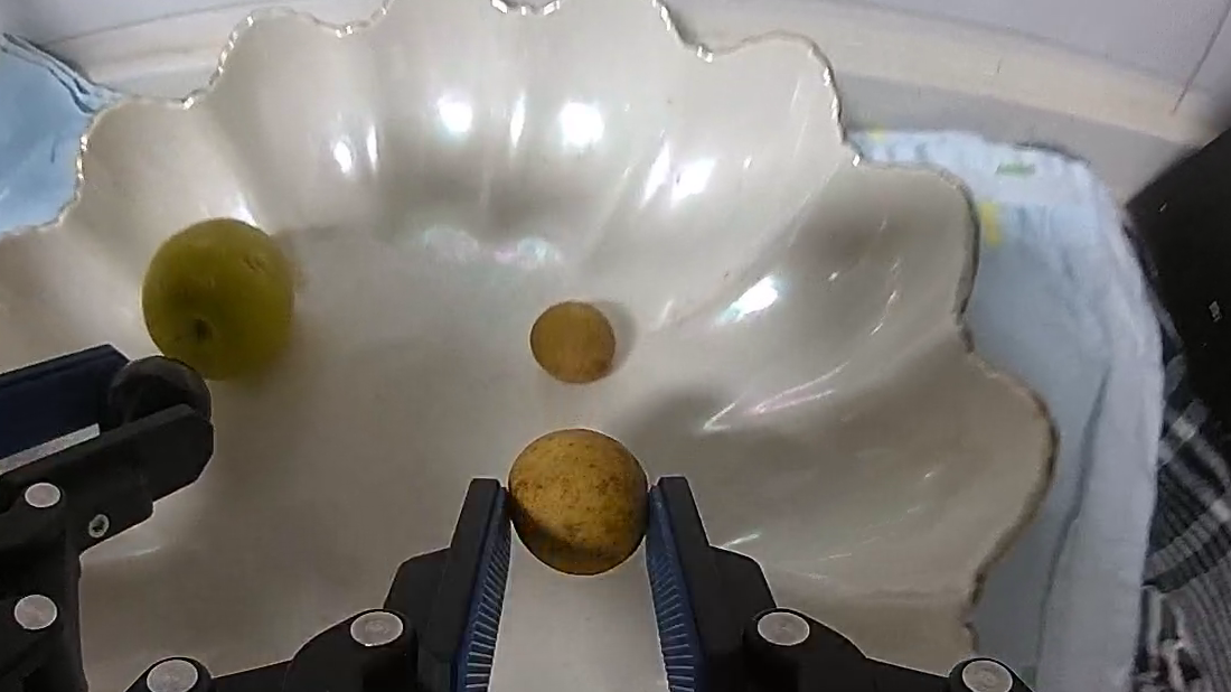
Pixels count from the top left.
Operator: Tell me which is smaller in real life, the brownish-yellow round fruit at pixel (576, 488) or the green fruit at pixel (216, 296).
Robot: brownish-yellow round fruit
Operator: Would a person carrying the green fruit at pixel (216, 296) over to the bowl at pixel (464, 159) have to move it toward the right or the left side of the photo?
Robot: right
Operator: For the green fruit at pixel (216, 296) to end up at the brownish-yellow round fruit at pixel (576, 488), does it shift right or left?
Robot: right
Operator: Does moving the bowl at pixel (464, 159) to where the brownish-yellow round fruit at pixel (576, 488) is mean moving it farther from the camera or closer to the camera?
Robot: closer
